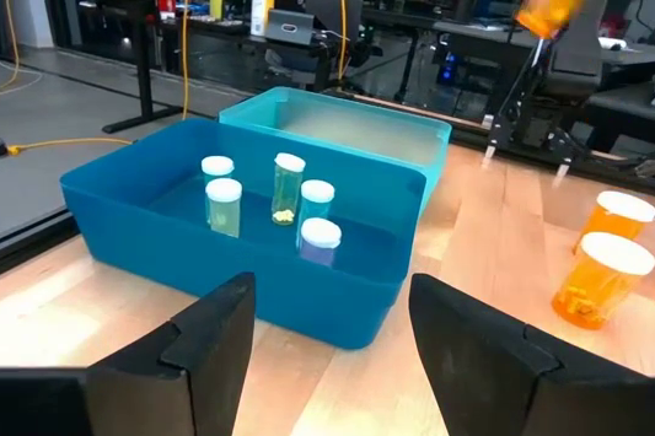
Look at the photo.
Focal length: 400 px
How far to the left or right of where the gripper is pointing is the white cap near (x=619, y=253)? In cm, please.
22 right
Say whether the blue bin near (x=134, y=194) is left of the gripper.
yes
fingertips to the small bottle near (x=289, y=165) under 15 cm?
no
